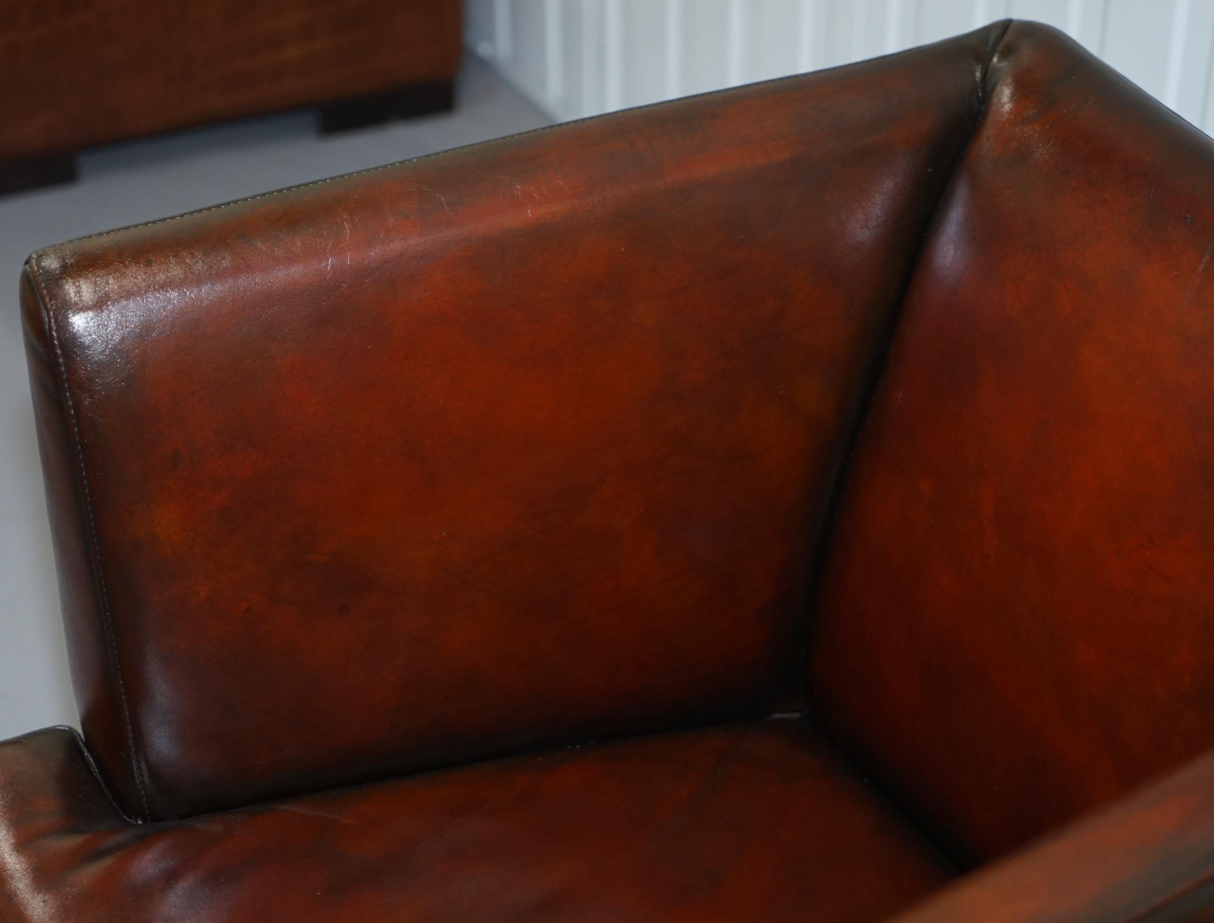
- measured depth of the dark wooden leg near 387,106: 216.7 centimeters.
- the dark wooden leg near 387,106 to point 622,382 straight line: 126.0 centimeters.
- point 907,326 z-depth: 97.2 centimeters.
